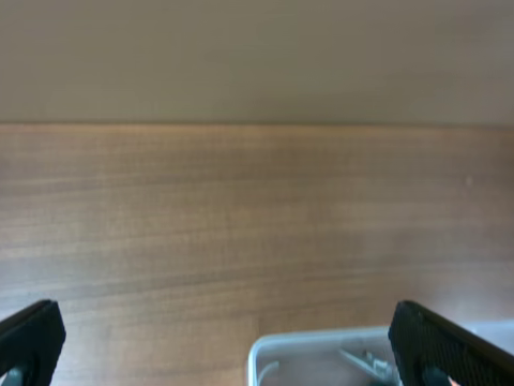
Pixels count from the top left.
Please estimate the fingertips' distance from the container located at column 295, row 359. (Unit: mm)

Roughly 334mm.

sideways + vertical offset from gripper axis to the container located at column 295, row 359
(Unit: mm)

Right: 72mm, then down: 262mm.

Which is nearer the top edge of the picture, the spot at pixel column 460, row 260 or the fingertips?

The spot at pixel column 460, row 260.

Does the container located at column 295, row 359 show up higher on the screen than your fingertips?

No.

